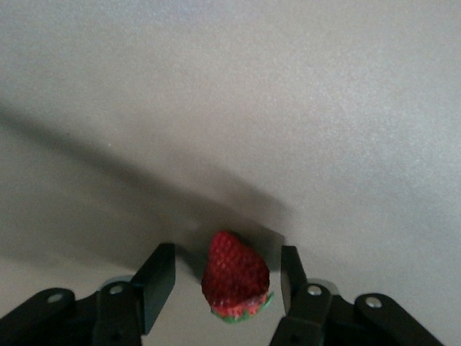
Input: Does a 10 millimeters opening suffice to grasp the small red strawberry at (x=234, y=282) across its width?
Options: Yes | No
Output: No
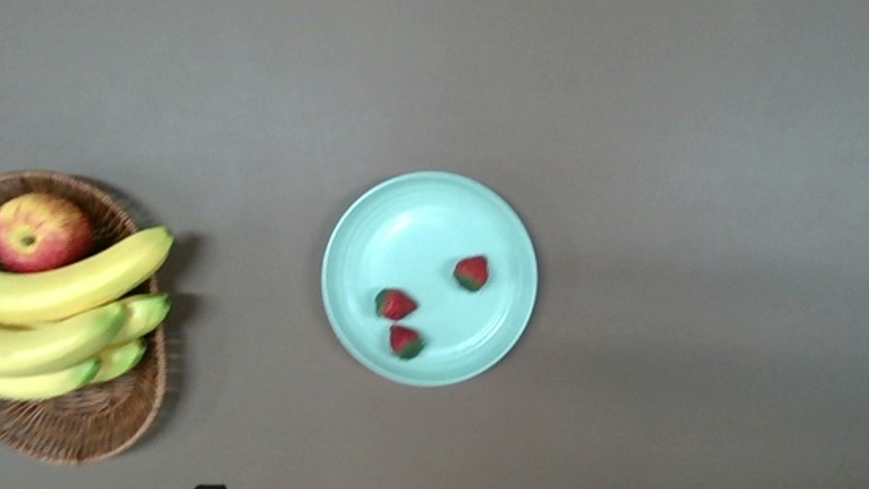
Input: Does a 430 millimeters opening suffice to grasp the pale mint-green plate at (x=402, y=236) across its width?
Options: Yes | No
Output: Yes
